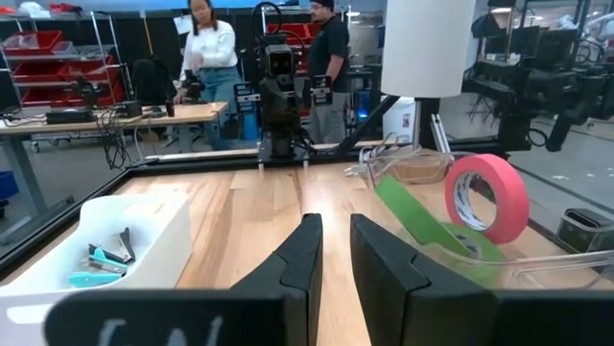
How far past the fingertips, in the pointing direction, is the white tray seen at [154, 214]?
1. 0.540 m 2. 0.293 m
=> 2. 0.293 m
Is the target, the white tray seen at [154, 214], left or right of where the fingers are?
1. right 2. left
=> 2. left
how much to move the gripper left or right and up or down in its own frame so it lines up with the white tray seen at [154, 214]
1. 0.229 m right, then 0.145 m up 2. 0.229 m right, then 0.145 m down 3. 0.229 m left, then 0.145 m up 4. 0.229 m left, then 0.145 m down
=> 4. 0.229 m left, then 0.145 m down
